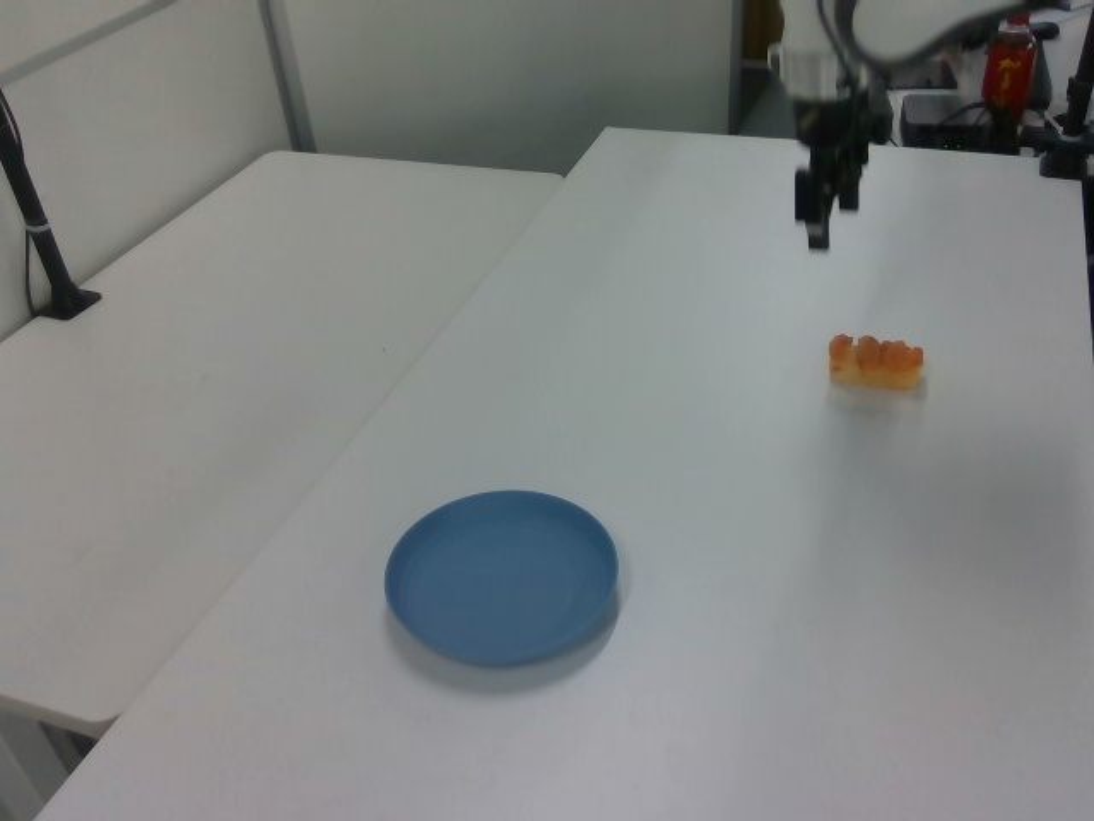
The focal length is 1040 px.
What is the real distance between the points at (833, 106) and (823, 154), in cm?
5.1
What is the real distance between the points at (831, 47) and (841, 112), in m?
0.070
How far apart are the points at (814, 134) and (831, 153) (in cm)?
2.9
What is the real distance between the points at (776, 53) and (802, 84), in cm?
7.4
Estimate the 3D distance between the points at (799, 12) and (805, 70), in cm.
5.5
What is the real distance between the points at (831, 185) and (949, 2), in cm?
25.5
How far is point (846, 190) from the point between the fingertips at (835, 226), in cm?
4.9
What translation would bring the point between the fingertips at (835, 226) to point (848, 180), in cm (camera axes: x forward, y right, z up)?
0.7, 1.7, 5.3
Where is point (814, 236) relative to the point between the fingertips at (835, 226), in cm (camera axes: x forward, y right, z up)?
-4.4, -3.4, -1.9
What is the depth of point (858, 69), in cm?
101.6
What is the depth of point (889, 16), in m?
0.869
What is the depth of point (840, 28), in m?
0.914
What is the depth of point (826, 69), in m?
1.011
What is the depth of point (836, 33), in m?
0.991
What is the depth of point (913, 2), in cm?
85.9
